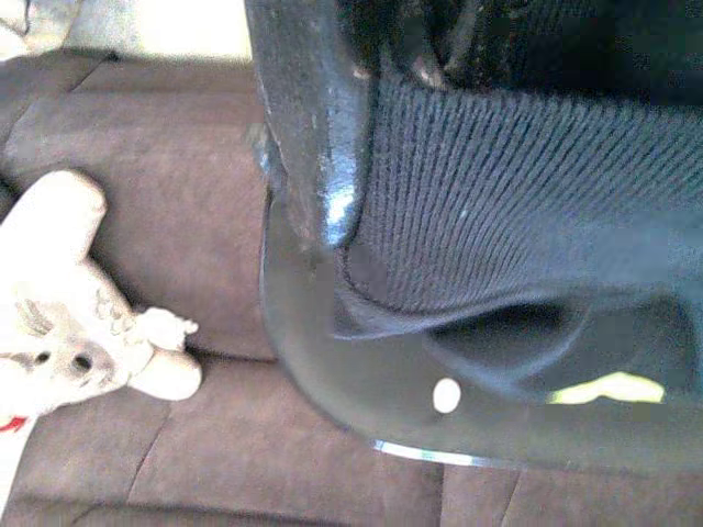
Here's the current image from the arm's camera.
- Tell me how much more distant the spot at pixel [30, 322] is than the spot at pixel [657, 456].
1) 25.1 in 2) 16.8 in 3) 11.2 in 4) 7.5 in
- 3
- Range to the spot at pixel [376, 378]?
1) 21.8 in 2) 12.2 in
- 2
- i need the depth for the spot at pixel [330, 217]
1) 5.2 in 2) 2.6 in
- 2
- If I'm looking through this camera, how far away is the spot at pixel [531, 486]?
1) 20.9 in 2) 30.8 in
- 2
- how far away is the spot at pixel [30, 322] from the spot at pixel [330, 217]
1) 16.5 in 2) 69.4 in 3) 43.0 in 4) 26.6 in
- 4
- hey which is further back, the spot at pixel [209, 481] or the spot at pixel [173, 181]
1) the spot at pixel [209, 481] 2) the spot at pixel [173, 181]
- 1
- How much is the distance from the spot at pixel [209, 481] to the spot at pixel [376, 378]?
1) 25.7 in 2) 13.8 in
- 1
